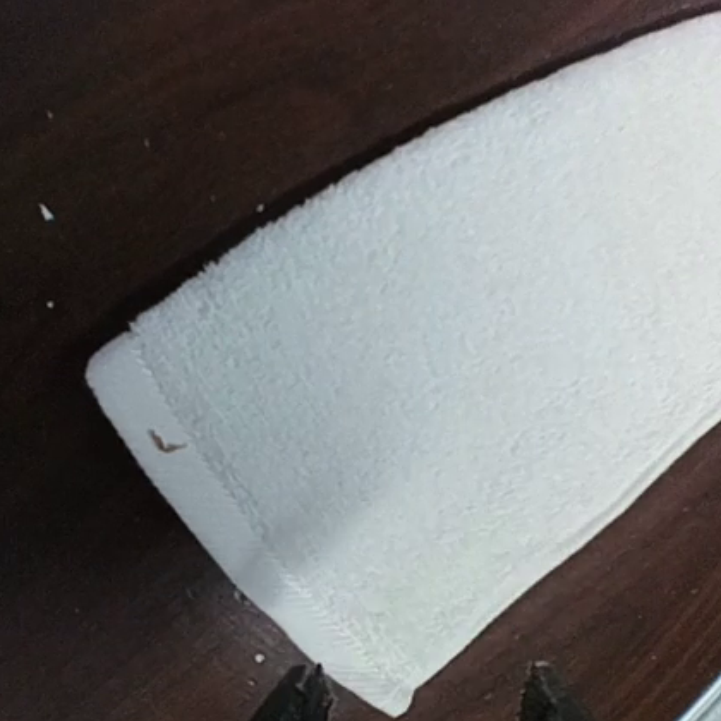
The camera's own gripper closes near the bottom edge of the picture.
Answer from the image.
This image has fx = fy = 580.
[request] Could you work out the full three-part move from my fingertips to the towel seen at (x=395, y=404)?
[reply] Left 0.7 centimetres; up 2.5 centimetres; forward 6.8 centimetres.
